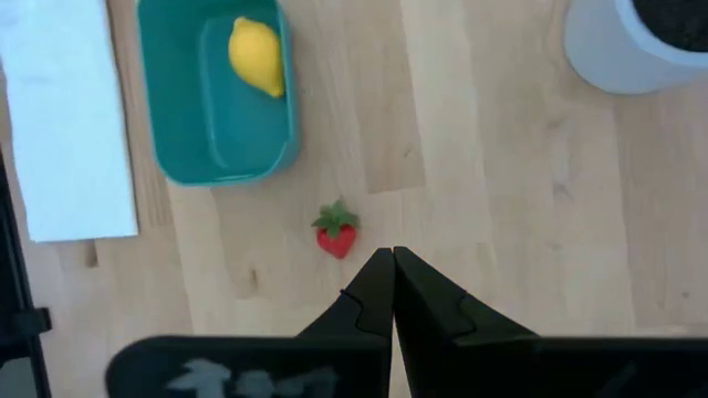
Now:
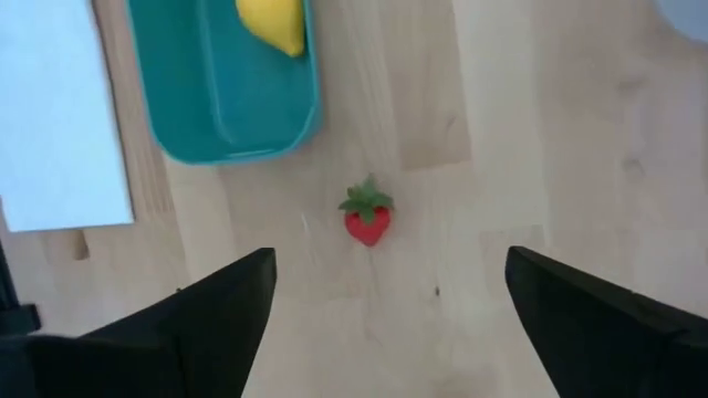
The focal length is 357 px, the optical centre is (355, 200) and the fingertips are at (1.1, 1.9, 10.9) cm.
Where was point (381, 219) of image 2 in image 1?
[347, 235]
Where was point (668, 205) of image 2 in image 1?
[591, 224]
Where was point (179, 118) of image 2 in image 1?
[179, 147]
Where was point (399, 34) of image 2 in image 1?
[365, 82]
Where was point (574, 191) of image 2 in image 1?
[513, 212]
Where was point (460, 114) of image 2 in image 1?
[416, 147]
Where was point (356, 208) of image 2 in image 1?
[326, 225]
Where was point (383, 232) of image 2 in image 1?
[350, 246]
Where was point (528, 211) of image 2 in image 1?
[475, 229]
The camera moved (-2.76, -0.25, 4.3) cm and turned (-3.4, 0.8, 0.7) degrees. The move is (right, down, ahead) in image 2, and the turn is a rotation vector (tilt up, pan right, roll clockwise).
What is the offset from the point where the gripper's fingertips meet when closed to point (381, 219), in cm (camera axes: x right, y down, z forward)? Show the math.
In image 1: (347, 235)
Lens distortion: small
Corrected for the turn = (347, 235) rotated by (3.4, -0.8, -0.7) degrees = (342, 214)
Parallax in x = 342 - 381 = -39 px
Pixels from centre = 342 - 355 = -13 px
Depth = (focal length × move right - pixels from centre × move ahead) / parallax = (357 × (-2.76) - (-13) × 4.3) / (-39) = (-985.32 - (-55.9)) / (-39) = -929.42 / (-39) = 23.8 cm
Right of the camera = (x - centre x) × depth / focal length = (381 - 355) × 23.8 / 357 = 1.7 cm
Down from the camera = (y - centre y) × depth / focal length = (219 - 200) × 23.8 / 357 = 1.3 cm
Offset = (right, down, depth) - fingertips = (1.7, 1.3, 23.8) - (1.1, 1.9, 10.9) = (0.6, -0.6, 12.9) cm
Between the fingers? no
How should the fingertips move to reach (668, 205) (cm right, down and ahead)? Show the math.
In image 1: (591, 224)
Lens distortion: small
Corrected for the turn = (591, 224) rotated by (3.4, -0.8, -0.7) degrees = (584, 200)
Parallax in x = 584 - 668 = -84 px
Pixels from centre = 584 - 355 = 229 px
Depth = (focal length × move right - pixels from centre × move ahead) / parallax = (357 × (-2.76) - 229 × 4.3) / (-84) = (-985.32 - 984.7) / (-84) = -1970.02 / (-84) = 23.5 cm
Right of the camera ≈ 21.0 cm
Down from the camera ≈ 0.3 cm
Offset = (right, down, depth) - fingertips = (21.0, 0.3, 23.5) - (1.1, 1.9, 10.9) = (19.9, -1.6, 12.6) cm
Between the fingers? no
